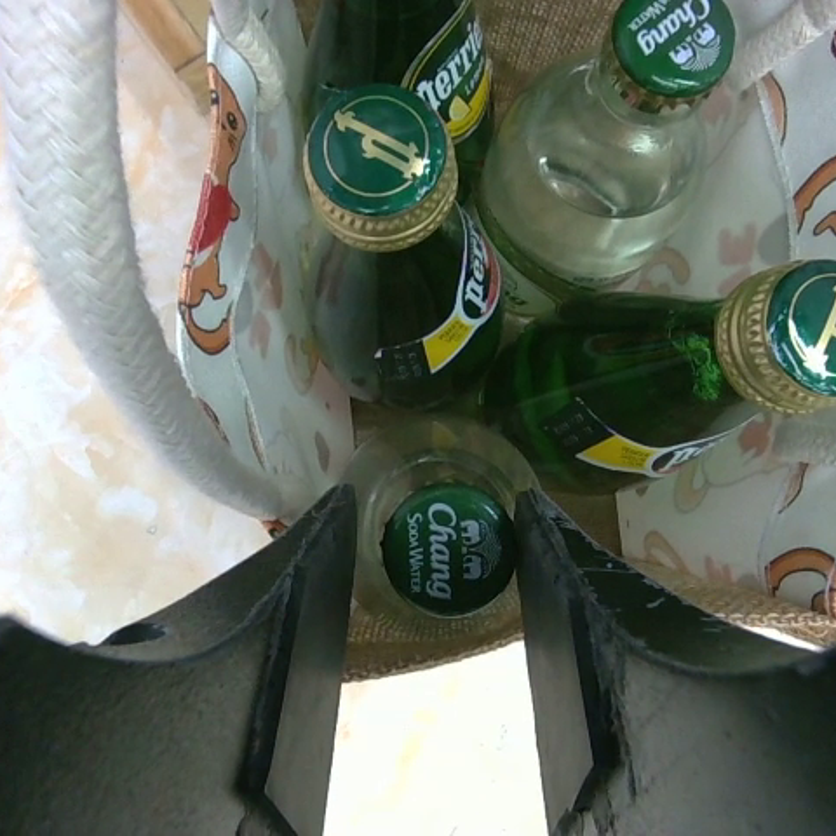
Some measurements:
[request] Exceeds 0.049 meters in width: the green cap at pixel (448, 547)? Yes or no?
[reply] No.
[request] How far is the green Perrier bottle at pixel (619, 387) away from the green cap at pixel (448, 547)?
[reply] Approximately 0.068 meters.
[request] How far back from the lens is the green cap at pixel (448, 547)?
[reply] Approximately 0.133 meters.
